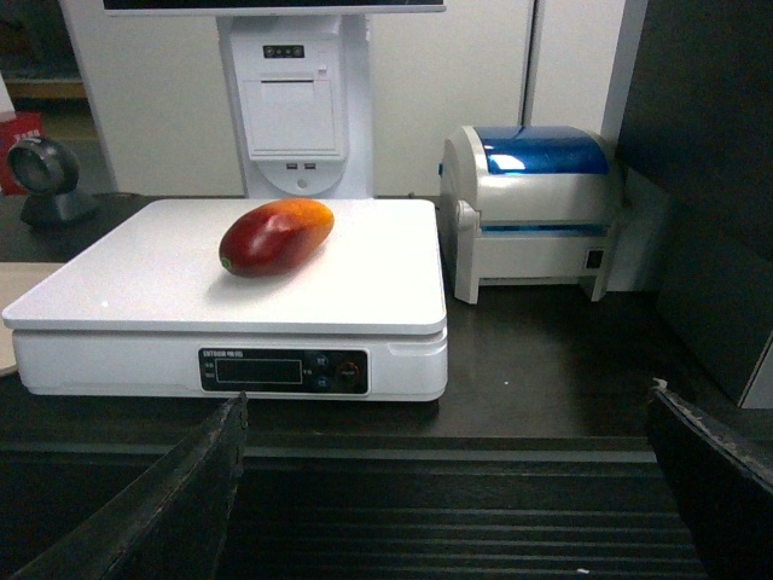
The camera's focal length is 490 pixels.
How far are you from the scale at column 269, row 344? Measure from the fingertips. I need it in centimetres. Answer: Around 29.0 cm to the scale at column 269, row 344.
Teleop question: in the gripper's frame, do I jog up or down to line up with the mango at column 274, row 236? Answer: For pointing at the mango at column 274, row 236, the required vertical shift in gripper coordinates is down.
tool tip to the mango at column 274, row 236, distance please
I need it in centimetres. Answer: Roughly 32.7 cm.
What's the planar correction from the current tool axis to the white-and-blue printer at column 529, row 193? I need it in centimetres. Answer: It's 12.2 cm to the right and 8.4 cm down.
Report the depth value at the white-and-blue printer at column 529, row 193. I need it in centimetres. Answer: It's 49.5 cm away.
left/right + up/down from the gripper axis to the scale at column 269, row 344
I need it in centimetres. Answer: In the gripper frame, pointing the fingers straight at the scale at column 269, row 344 calls for a shift of 10.8 cm to the left and 14.5 cm down.
